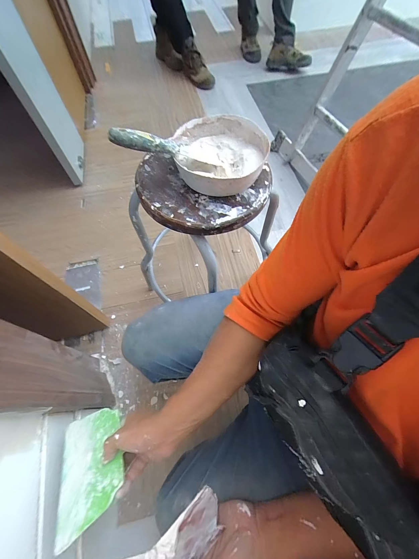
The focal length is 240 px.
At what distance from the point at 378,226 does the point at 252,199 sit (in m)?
0.29

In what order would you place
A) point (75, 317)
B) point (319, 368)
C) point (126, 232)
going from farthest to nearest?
point (126, 232) > point (75, 317) > point (319, 368)

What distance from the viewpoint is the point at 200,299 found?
0.52 metres

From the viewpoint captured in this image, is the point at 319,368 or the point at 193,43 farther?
the point at 193,43

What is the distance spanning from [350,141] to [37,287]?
579mm

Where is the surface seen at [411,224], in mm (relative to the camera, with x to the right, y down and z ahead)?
(133, -37, 160)

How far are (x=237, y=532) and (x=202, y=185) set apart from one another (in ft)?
1.70

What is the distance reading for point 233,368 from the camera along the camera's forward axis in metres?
0.36

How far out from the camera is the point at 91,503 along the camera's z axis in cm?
35.9

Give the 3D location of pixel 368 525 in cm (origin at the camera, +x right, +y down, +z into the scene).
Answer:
(13.9, 21.4, 21.2)

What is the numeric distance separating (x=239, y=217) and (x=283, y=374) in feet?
0.92

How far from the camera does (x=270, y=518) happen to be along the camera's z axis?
13.26 inches

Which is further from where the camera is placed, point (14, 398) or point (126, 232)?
point (126, 232)

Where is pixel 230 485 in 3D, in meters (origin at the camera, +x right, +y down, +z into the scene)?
(0.033, 0.322, 0.380)

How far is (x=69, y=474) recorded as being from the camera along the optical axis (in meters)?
0.41

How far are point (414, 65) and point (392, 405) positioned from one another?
2.30 metres

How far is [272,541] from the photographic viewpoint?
0.32m

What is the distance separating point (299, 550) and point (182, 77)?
1.86 m

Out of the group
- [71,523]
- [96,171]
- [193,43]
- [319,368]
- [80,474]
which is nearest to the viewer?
[319,368]

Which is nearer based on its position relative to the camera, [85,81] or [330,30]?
[85,81]

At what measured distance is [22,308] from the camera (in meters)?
0.57

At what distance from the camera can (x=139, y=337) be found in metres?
0.48

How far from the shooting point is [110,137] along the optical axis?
0.36 metres
